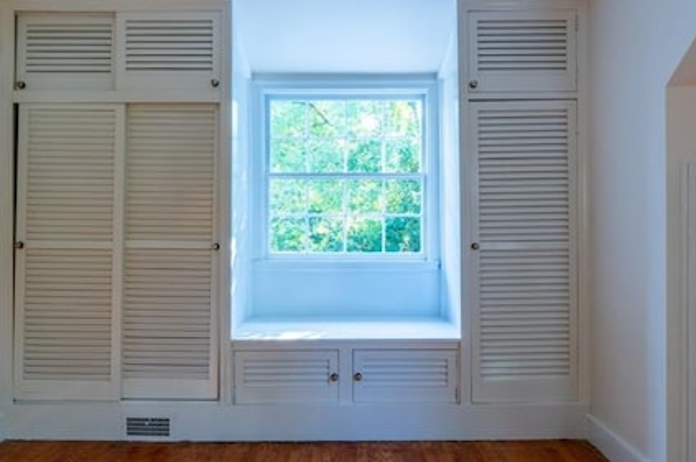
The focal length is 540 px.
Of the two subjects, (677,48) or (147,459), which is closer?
(677,48)

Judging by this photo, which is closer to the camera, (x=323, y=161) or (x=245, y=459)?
(x=245, y=459)

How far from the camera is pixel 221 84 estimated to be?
8.77 feet

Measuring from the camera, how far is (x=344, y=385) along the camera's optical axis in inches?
106

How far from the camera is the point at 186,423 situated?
8.81 feet

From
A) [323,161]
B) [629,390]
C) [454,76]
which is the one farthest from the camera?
[323,161]

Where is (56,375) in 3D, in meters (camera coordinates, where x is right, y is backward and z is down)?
(-1.43, -2.70, 0.71)

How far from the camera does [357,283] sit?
3351 mm

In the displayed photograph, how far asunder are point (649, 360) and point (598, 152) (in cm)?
99

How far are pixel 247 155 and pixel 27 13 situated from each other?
1303 mm

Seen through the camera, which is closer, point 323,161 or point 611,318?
point 611,318

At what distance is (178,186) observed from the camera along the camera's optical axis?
2.70 m

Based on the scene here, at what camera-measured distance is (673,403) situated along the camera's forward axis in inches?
79.7

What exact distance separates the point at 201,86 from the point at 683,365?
2417mm

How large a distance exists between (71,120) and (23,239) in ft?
2.07

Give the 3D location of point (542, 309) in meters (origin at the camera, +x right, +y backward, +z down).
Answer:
(0.96, -2.67, 0.39)

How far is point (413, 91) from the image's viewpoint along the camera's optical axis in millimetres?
3396

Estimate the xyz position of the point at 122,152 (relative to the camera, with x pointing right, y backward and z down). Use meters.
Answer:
(-1.11, -2.68, -0.39)

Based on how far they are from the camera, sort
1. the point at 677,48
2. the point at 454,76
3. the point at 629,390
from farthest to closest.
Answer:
the point at 454,76
the point at 629,390
the point at 677,48

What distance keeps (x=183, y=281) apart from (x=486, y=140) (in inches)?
65.3

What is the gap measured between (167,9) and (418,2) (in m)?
1.26

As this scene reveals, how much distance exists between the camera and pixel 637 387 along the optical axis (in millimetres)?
2238

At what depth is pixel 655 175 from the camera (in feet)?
6.81
